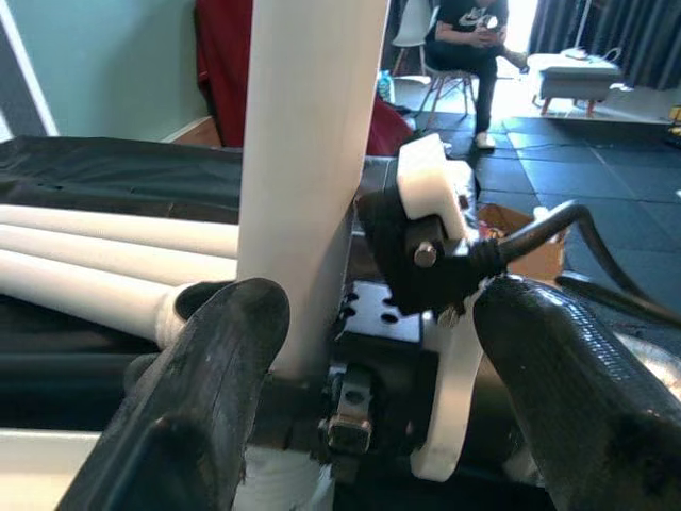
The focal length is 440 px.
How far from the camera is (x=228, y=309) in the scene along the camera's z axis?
0.261 feet

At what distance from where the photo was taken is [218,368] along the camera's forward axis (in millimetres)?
66

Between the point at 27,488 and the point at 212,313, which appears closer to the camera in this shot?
the point at 212,313

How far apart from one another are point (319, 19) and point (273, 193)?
0.05 metres

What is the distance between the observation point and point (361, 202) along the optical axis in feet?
0.39

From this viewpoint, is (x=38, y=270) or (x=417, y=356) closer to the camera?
(x=417, y=356)

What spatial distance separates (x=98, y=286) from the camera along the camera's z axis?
28.4 centimetres

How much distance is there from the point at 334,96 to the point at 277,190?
3.1cm

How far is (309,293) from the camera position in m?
0.14

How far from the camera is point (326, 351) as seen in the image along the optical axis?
0.481 ft

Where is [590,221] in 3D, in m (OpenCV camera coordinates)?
(0.082, -0.011, 0.141)

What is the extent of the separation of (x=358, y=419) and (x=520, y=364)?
56 mm

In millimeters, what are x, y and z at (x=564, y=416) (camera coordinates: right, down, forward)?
(35, 25, 66)

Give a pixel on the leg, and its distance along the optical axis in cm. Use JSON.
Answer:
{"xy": [309, 161], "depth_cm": 12.0}

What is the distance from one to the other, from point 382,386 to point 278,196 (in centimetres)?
6.7

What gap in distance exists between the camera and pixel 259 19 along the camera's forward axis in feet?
0.38

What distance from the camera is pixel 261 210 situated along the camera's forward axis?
128 millimetres

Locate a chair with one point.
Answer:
(413,23)

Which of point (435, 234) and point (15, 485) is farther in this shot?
point (15, 485)
